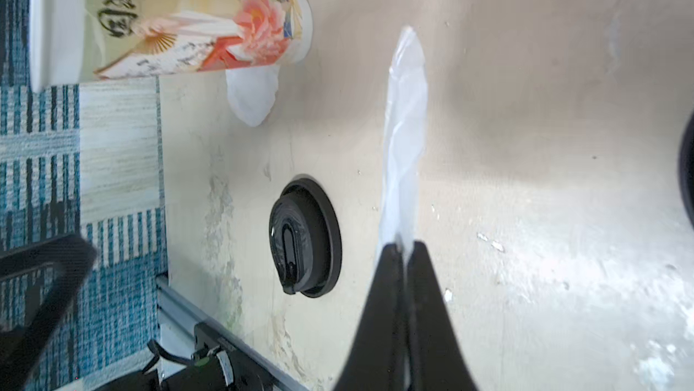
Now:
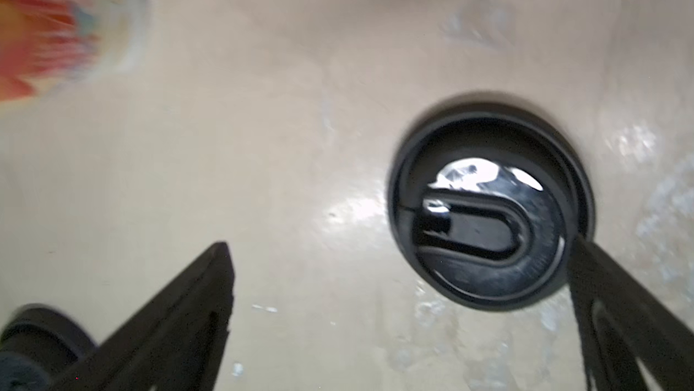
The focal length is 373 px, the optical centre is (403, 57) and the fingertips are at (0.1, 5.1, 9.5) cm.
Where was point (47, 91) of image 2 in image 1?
out of view
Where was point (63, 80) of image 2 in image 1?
out of view
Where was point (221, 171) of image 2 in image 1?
[480, 88]
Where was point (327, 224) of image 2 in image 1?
[585, 166]
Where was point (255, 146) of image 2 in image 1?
[521, 68]
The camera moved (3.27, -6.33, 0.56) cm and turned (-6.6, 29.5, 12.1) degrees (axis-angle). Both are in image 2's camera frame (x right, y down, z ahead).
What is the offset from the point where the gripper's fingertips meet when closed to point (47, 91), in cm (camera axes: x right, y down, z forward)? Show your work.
Same point in image 1: out of view, so can't triangulate
Estimated depth ≈ 15.6 cm
Right of the camera ≈ -15.0 cm
Down from the camera ≈ 1.3 cm
Offset = (right, down, depth) - fingertips = (-15.0, 1.3, 15.6) - (0.1, 5.1, 9.5) = (-15.1, -3.8, 6.1) cm
Between the fingers? no
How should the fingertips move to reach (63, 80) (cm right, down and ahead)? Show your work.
Same point in image 1: out of view, so can't triangulate
Estimated depth ≈ 16.1 cm
Right of the camera = (x - centre x) × depth / focal length = (63 - 403) × 16.1 / 373 = -14.7 cm
Down from the camera = (y - centre y) × depth / focal length = (80 - 57) × 16.1 / 373 = 1.0 cm
Offset = (right, down, depth) - fingertips = (-14.7, 1.0, 16.1) - (0.1, 5.1, 9.5) = (-14.8, -4.1, 6.6) cm
Between the fingers? no
